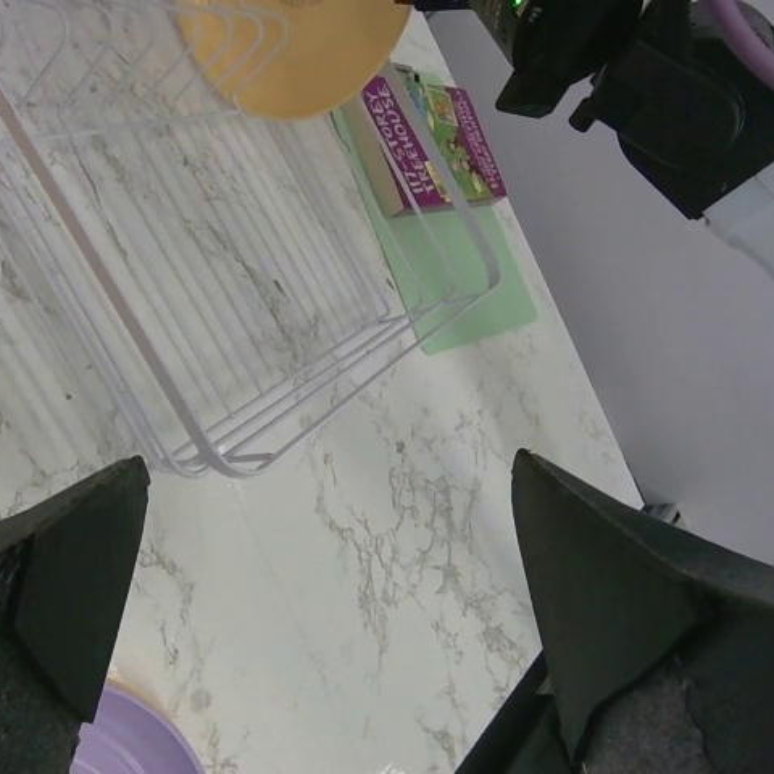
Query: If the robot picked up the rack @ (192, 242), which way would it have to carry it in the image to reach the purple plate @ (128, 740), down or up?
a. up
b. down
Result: b
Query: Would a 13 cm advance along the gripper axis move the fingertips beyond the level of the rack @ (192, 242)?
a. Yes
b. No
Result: b
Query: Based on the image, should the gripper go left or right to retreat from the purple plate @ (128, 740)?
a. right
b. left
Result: a
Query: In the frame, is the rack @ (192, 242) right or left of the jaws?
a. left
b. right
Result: a
